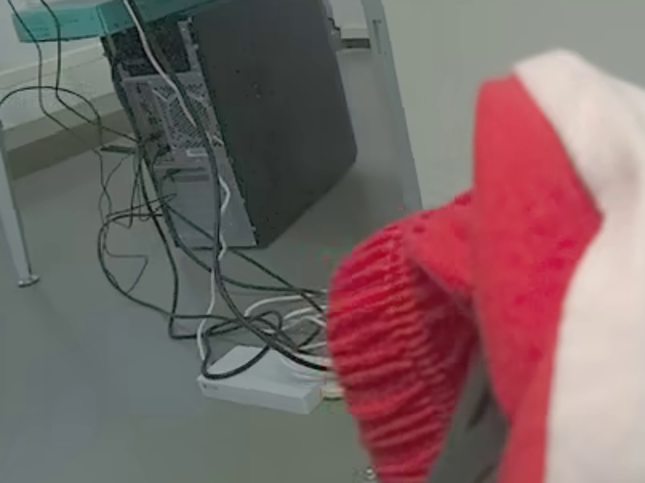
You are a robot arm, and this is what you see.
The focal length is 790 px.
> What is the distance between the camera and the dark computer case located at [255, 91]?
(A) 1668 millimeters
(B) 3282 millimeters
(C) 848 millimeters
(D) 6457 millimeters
A
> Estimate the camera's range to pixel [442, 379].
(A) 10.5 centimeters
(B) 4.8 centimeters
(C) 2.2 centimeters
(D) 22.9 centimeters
A
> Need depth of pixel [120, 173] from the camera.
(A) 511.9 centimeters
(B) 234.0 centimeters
B
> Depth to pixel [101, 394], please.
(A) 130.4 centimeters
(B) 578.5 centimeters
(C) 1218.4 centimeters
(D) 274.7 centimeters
A
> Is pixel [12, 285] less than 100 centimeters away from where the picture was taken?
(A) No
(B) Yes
A
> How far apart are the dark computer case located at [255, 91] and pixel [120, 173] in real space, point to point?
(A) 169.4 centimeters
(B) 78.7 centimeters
B
